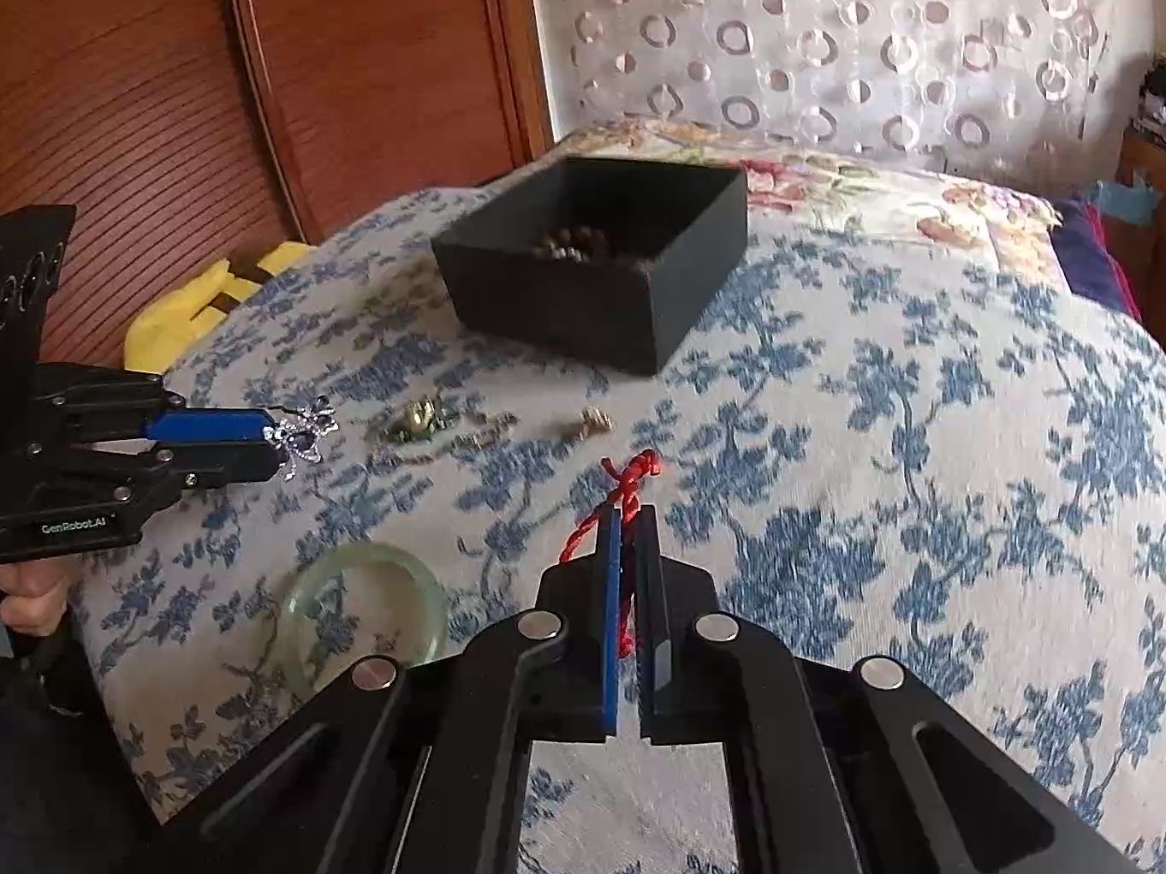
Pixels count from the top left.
Going by the photo, to move the blue-flowered cloth at [921, 457] to where the black box at [669, 214] is, would you go right or left? Answer: left
Image-space vertical direction of the blue-flowered cloth at [921, 457] relative to the black box at [669, 214]: up or down? Answer: down
Check this for me: is the black box at [669, 214] wider than 20 cm? Return a boolean. Answer: false
To reach the blue-flowered cloth at [921, 457], which is stationary, would the black box at [669, 214] move closer to the camera or farther from the camera? Answer: closer
